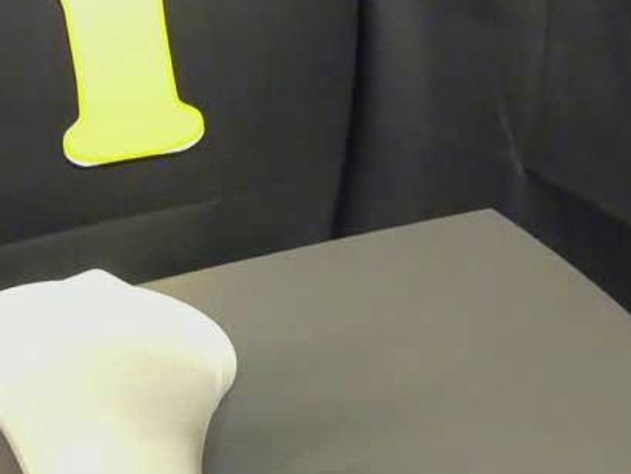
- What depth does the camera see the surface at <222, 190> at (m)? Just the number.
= 0.705
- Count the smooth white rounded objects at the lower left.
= There is one.
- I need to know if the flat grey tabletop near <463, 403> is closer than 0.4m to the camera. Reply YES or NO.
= YES
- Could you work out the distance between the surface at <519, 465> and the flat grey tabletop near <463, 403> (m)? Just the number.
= 0.038
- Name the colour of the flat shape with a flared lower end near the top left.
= Bright yellow
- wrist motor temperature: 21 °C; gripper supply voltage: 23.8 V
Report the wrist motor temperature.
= 21 °C
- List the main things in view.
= A smooth white object, a yellow shape with a flared end, a grey flat surface and dark fabric-like material behind it.
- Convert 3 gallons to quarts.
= 12 quarts
